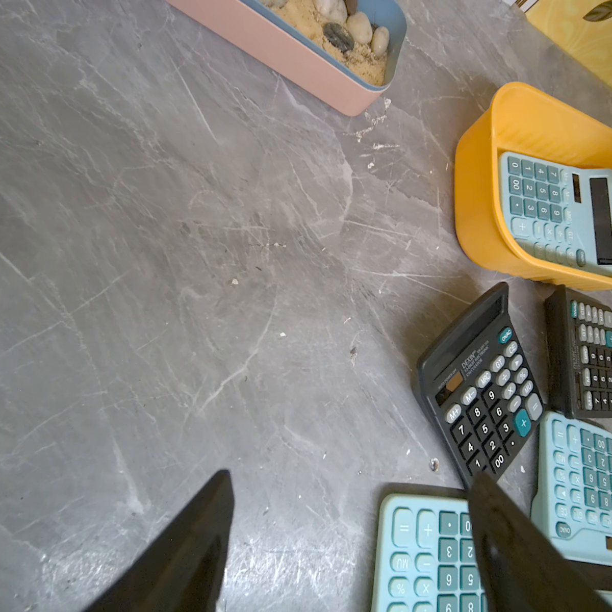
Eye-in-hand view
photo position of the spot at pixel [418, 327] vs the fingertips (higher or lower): higher
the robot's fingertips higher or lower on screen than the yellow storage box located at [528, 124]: lower
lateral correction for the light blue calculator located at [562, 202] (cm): right by 23.9
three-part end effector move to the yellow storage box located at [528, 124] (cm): right by 19.2, up by 7.8, forward by 33.5
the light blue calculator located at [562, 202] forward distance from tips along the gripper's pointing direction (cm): 31.9
